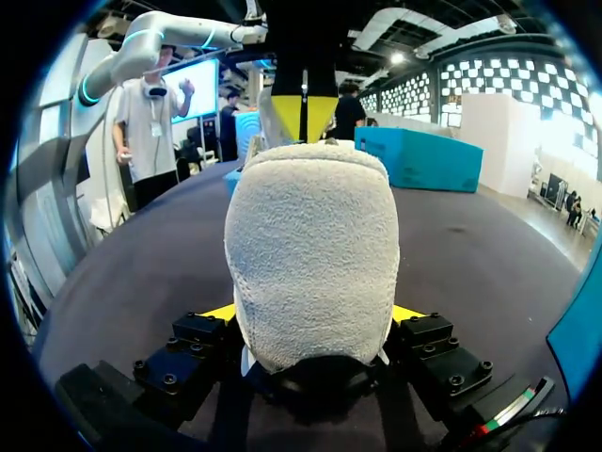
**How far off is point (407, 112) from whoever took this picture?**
524.7cm

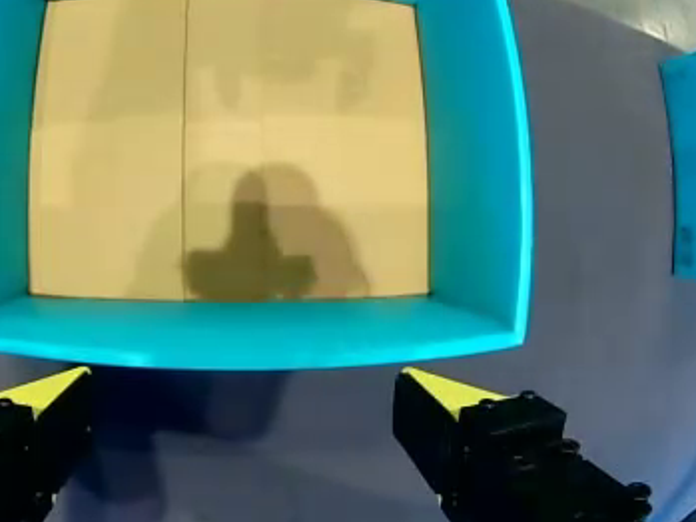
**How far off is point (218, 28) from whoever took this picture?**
30.8cm

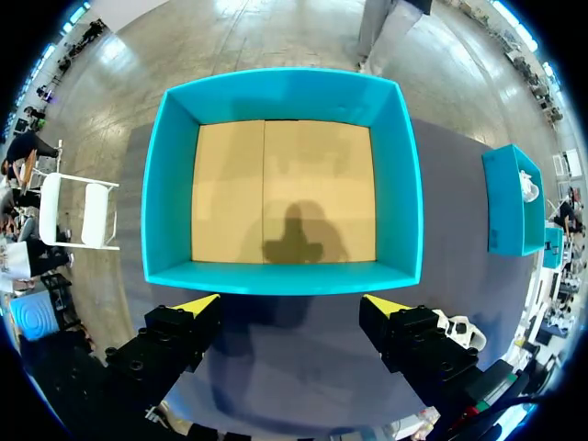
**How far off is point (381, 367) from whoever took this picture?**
34.7cm

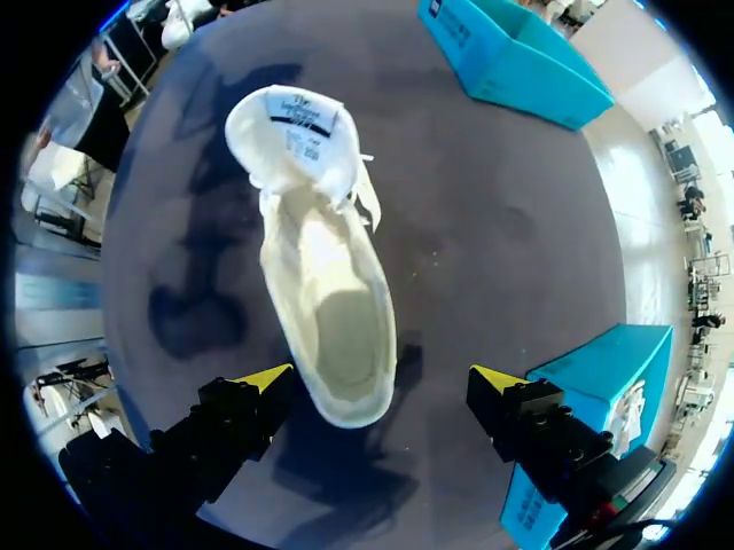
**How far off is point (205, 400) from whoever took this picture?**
6.0cm

